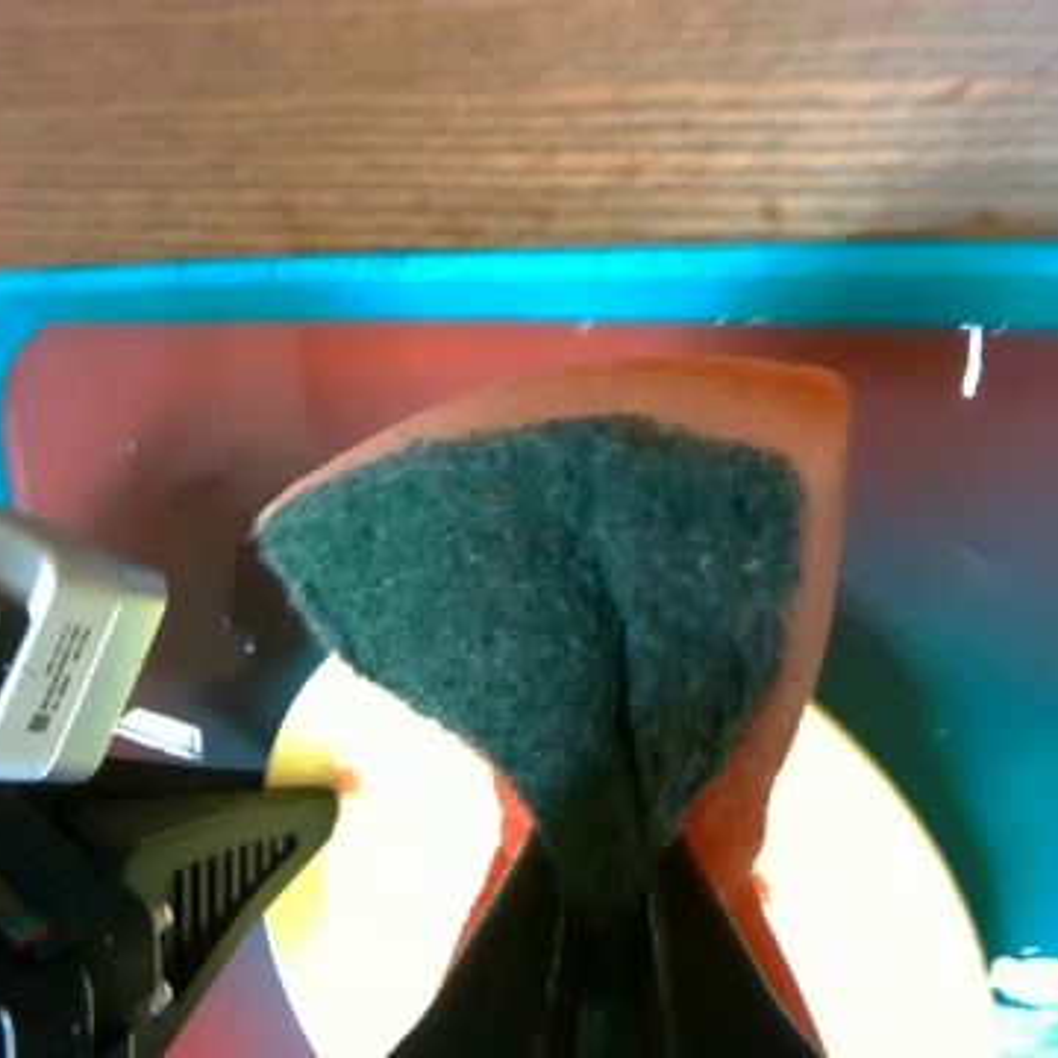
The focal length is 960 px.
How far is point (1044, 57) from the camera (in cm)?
17.0
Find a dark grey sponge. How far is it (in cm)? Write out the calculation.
Location: (542, 571)
Opposite edges: (443, 724), (741, 444)
Span in pixels = sqrt((741 - 443)^2 + (724 - 444)^2) = 409 px
True span ≈ 3.6 cm
Distance from the camera = focal length * true span / span in pixels = 960 * 3.6 / 409 = 8.4 cm
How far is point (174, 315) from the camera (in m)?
0.257
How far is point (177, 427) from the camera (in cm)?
26.7
